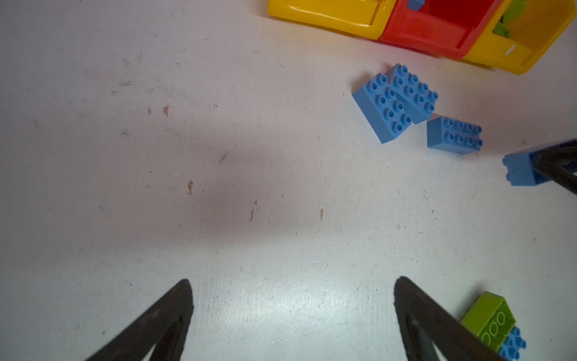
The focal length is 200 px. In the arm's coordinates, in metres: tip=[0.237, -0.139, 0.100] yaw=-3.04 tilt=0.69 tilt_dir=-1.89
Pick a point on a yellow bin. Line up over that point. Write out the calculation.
Yellow bin: at (514, 54)
Where the gripper would land: (257, 253)
Offset right in the image ≈ 0.317 m
Offset up in the image ≈ 0.219 m
Image right, in the arm's axes = (cos(yaw), sin(yaw)) = (cos(-3.04), sin(-3.04)) = (-0.995, -0.101)
Image up, in the arm's axes = (-sin(yaw), cos(yaw)) = (0.101, -0.995)
Move = offset right × image right + offset up × image up = 0.317 × (-0.995, -0.101) + 0.219 × (0.101, -0.995) = (-0.293, -0.250) m
Target = tip + move = (0.237, -0.139) + (-0.293, -0.250) = (-0.056, -0.389) m
Distance to move = √((-0.293)² + (-0.250)²) = 0.385 m
Lined up already (within 0.02 m)? 0.385 ≥ 0.02, so no
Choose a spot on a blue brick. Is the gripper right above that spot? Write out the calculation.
Blue brick: at (417, 97)
Where the gripper would land: (257, 253)
Offset right in the image ≈ 0.170 m
Offset up in the image ≈ 0.152 m
Image right, in the arm's axes = (cos(yaw), sin(yaw)) = (cos(-3.04), sin(-3.04)) = (-0.995, -0.101)
Image up, in the arm's axes = (-sin(yaw), cos(yaw)) = (0.101, -0.995)
Move = offset right × image right + offset up × image up = 0.170 × (-0.995, -0.101) + 0.152 × (0.101, -0.995) = (-0.154, -0.168) m
Target = tip + move = (0.237, -0.139) + (-0.154, -0.168) = (0.083, -0.307) m
Distance to move = √((-0.154)² + (-0.168)²) = 0.228 m
Lined up (within 0.02 m)? 0.228 ≥ 0.02, so no
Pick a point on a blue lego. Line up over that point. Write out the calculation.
Blue lego: at (451, 136)
Where the gripper would land: (257, 253)
Offset right in the image ≈ 0.221 m
Offset up in the image ≈ 0.115 m
Image right, in the arm's axes = (cos(yaw), sin(yaw)) = (cos(-3.04), sin(-3.04)) = (-0.995, -0.101)
Image up, in the arm's axes = (-sin(yaw), cos(yaw)) = (0.101, -0.995)
Move = offset right × image right + offset up × image up = 0.221 × (-0.995, -0.101) + 0.115 × (0.101, -0.995) = (-0.208, -0.137) m
Target = tip + move = (0.237, -0.139) + (-0.208, -0.137) = (0.029, -0.276) m
Distance to move = √((-0.208)² + (-0.137)²) = 0.249 m
Lined up already (within 0.02 m)? 0.249 ≥ 0.02, so no
